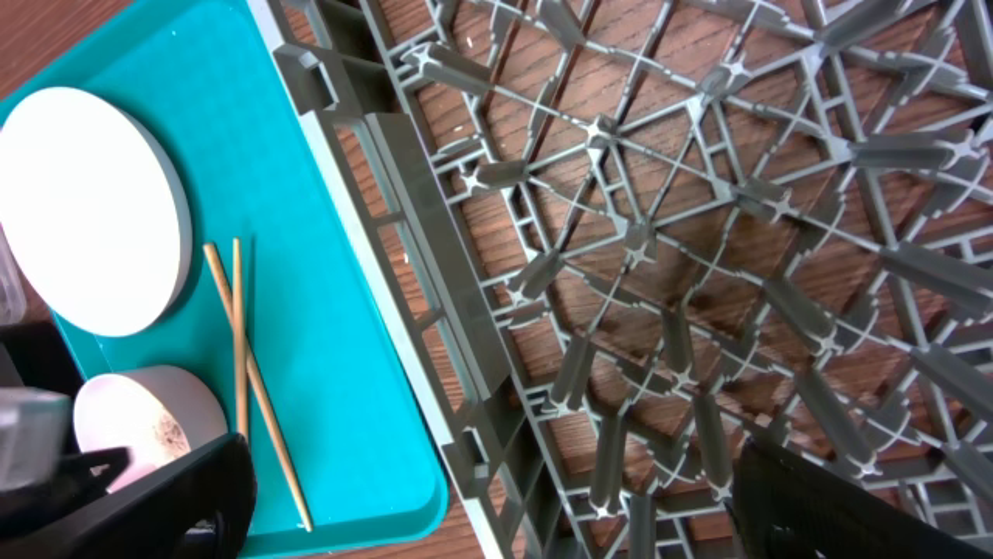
Does reaching the teal serving tray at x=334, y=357 mean moving the hand left or right? Left
To grab the grey dish rack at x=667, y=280, do I steer left or right? Right
Estimate the left/right move needed to align the gripper with the white plate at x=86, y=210. I need it in m. 0.325 m to the left
If the end effector travels 0.47 m straight along where it's pointed, does it stop short of the teal serving tray? Nope
The grey dish rack: still ahead of the fingertips after they advance 0.1 m in the direction they face? Yep
Please report the distance between the lens and the white plate. I need it in m. Approx. 0.396 m
